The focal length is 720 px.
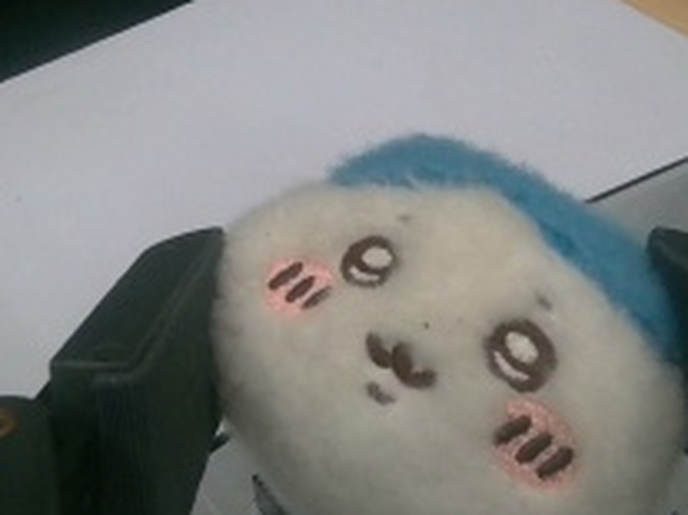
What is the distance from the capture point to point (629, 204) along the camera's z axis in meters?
0.23

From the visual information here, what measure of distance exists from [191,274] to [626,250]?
0.05 m

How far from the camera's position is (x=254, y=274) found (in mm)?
82

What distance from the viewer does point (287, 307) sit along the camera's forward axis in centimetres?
7.9

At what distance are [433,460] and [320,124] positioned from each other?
20.0 cm

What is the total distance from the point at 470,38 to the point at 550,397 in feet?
0.81

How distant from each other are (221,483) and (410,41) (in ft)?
0.63

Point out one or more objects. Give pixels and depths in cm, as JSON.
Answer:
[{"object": "fluffy toy", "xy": [453, 367], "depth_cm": 7.2}]

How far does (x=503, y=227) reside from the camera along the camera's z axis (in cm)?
7.7

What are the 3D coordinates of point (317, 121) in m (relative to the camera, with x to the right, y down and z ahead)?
(-0.009, -0.049, 0.260)

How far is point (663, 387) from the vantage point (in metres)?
0.07

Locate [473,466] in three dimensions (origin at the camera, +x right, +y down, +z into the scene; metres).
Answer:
(0.013, 0.020, 0.071)

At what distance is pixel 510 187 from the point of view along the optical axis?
81mm

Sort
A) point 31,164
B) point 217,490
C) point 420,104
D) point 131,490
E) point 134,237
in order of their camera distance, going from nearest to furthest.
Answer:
1. point 131,490
2. point 217,490
3. point 134,237
4. point 31,164
5. point 420,104

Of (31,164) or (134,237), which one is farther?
(31,164)

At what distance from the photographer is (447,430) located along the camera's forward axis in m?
0.07

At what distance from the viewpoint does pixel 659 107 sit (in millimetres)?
265

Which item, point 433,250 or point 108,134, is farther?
point 108,134
